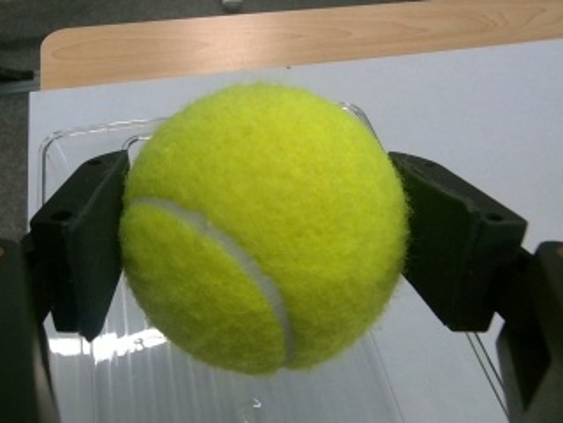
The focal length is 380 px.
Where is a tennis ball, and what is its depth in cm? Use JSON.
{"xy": [264, 226], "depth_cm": 7.5}
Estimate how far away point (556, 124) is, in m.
0.31
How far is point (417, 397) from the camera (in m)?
0.20
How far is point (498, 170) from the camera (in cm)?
28.1
